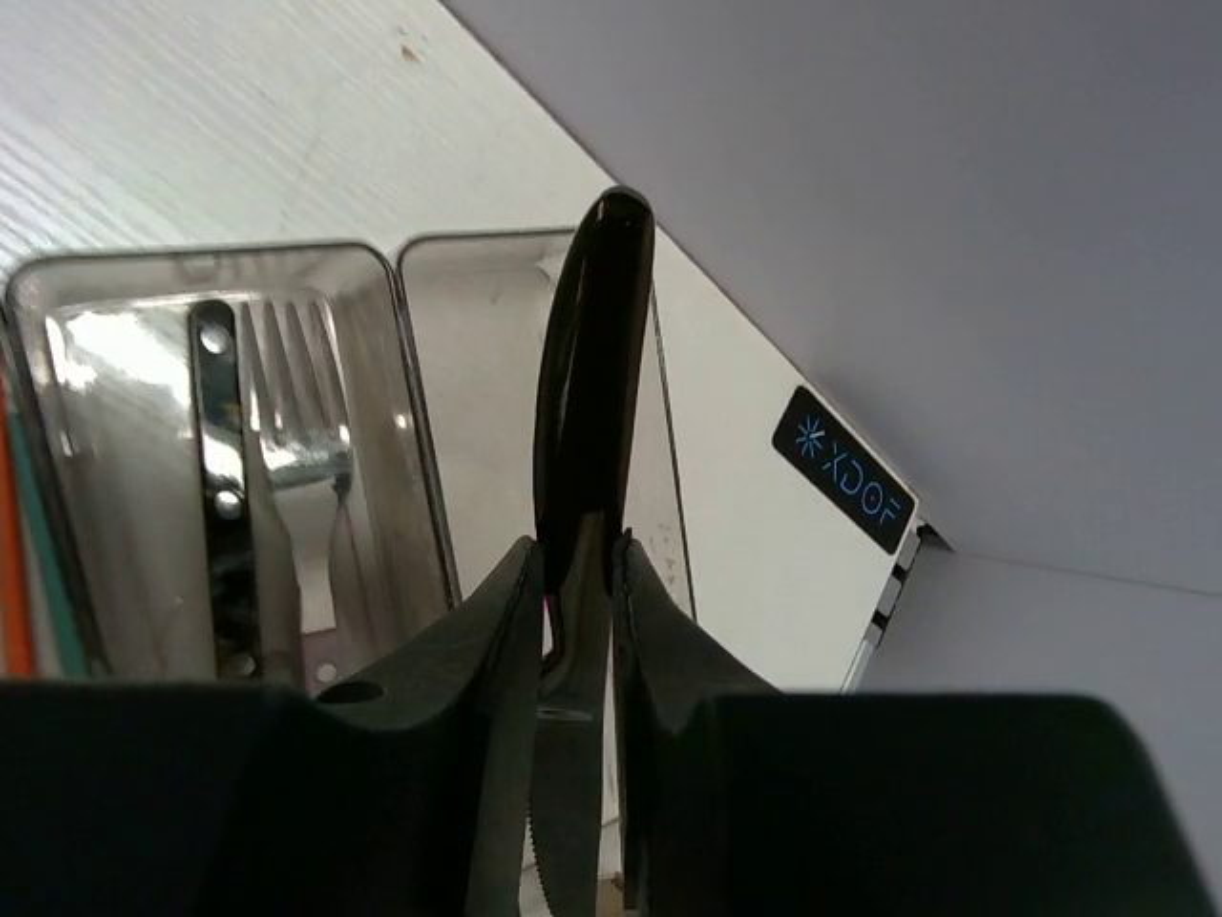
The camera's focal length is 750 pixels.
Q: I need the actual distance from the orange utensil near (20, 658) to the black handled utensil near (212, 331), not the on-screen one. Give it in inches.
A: 4 inches
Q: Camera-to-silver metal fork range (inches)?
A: 9 inches
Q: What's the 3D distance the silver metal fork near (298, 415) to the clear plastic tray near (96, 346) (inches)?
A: 2 inches
